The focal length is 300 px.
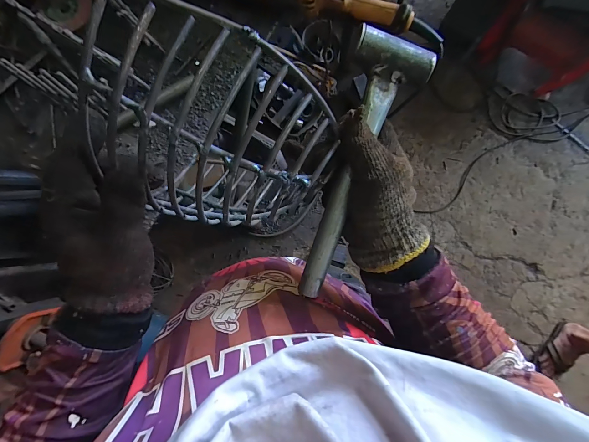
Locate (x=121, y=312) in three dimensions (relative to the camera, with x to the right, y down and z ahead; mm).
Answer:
(-143, 75, 245)

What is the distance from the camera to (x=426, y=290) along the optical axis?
0.27 meters

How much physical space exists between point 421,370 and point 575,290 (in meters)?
1.42

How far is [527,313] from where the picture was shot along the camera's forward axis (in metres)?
1.20

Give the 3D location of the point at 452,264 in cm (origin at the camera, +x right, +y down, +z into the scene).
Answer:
(66.7, 18.2, 125.5)

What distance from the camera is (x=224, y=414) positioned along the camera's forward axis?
0.18m

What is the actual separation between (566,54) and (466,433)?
4.778 ft

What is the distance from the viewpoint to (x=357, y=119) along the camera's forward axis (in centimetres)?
23.6

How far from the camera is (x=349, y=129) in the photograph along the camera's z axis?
24.3 centimetres

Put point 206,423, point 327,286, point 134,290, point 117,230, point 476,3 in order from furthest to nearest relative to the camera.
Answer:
point 476,3 > point 327,286 > point 134,290 > point 117,230 > point 206,423

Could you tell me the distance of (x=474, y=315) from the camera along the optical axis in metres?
0.28

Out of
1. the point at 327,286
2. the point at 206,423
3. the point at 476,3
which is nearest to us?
the point at 206,423

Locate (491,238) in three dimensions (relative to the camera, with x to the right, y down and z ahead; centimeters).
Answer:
(81.5, 7.5, 123.2)

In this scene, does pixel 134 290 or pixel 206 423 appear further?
pixel 134 290

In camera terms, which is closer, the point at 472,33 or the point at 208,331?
the point at 208,331

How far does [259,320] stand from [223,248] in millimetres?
1099

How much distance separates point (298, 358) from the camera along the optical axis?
0.21 m

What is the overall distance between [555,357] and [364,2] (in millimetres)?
1401

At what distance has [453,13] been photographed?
1200mm

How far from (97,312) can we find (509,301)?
1444 mm

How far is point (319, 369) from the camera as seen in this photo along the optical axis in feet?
0.69

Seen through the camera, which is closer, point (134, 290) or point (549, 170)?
point (134, 290)

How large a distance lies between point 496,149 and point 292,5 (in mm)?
1174
